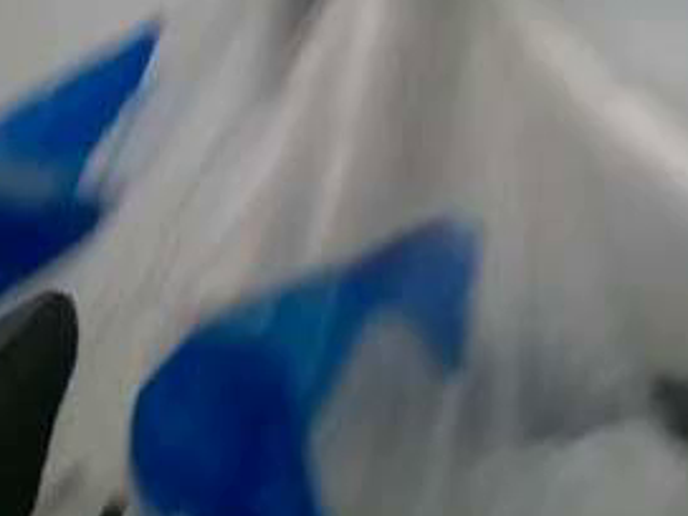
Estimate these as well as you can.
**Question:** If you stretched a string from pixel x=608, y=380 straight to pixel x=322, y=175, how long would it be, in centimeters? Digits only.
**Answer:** 11.5

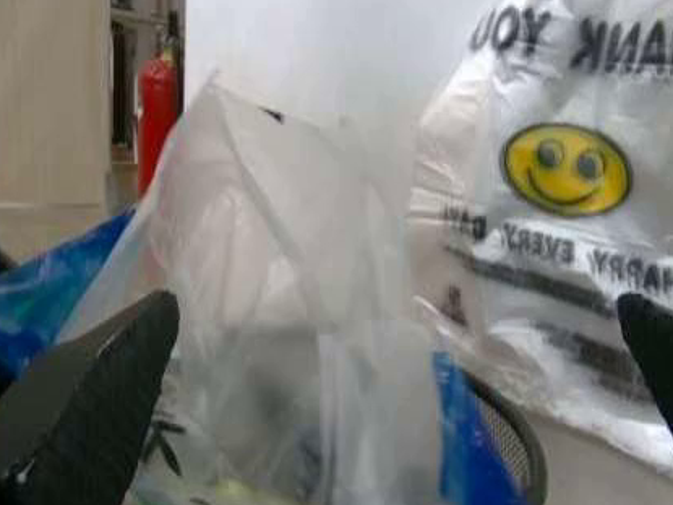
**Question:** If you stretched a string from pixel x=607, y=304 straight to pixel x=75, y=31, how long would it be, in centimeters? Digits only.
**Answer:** 211.4

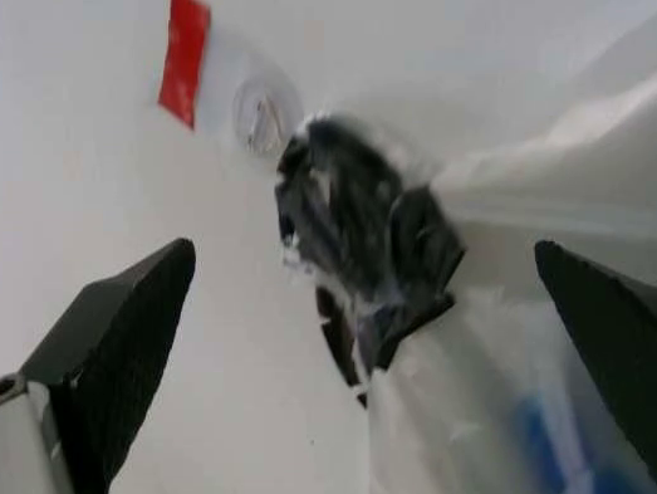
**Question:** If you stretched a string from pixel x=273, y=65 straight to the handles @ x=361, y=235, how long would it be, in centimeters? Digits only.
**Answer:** 7.6

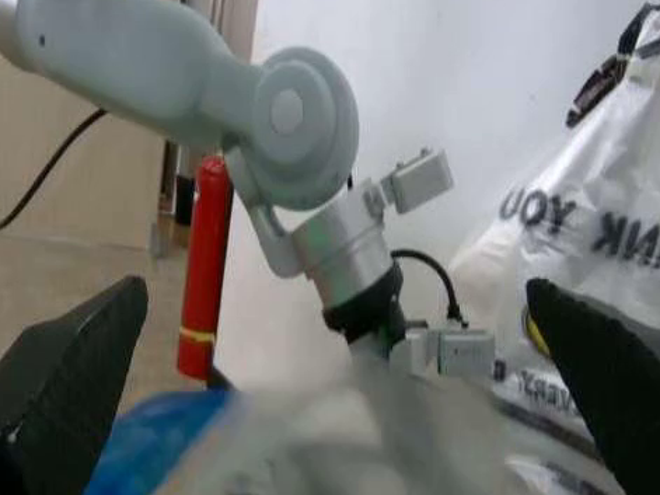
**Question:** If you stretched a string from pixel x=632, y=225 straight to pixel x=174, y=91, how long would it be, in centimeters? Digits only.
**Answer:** 44.7

